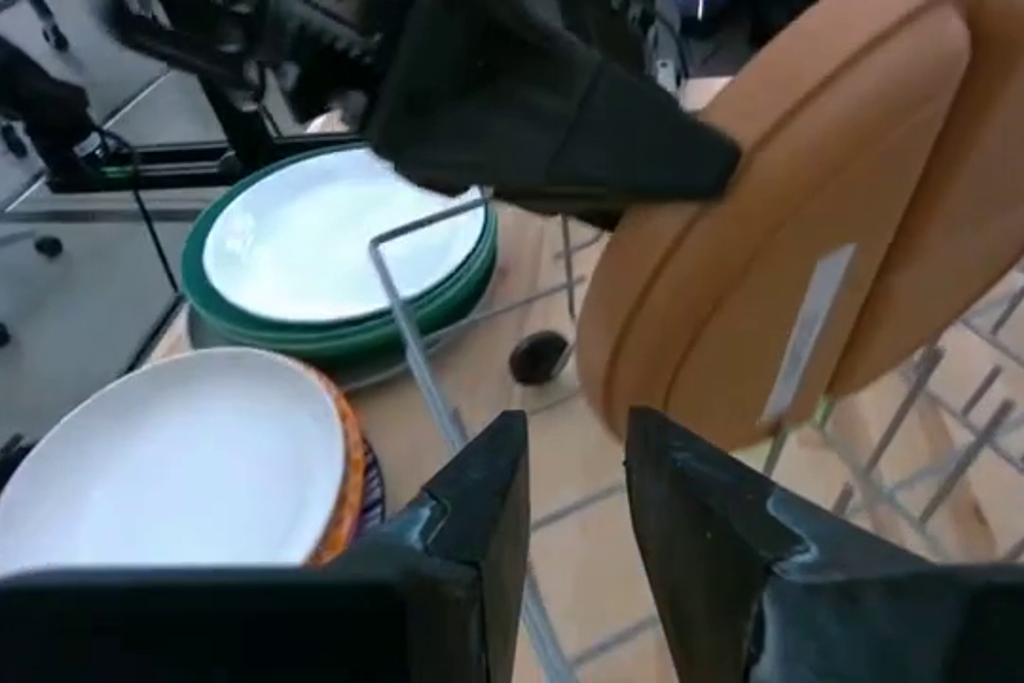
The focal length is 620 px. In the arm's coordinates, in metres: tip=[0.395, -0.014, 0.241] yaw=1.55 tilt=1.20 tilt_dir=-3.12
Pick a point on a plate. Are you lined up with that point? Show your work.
Plate: at (782, 249)
Going straight down, the gripper lands: below the image
Gap right in the image ≈ 0.048 m
Gap up in the image ≈ 0.041 m
Image right, in the arm's axes = (cos(yaw), sin(yaw)) = (cos(1.55), sin(1.55)) = (0.021, 1.000)
Image up, in the arm's axes = (-sin(yaw), cos(yaw)) = (-1.000, 0.021)
Move = gap right * image right + gap up * image up = 0.048 * (0.021, 1.000) + 0.041 * (-1.000, 0.021) = (-0.040, 0.049) m
Goal = tip + move = (0.395, -0.014) + (-0.040, 0.049) = (0.355, 0.035) m
Distance to move = sqrt((-0.040)^2 + 0.049^2) = 0.063 m
Lined up (within 0.02 m)? 0.063 >= 0.02, so no
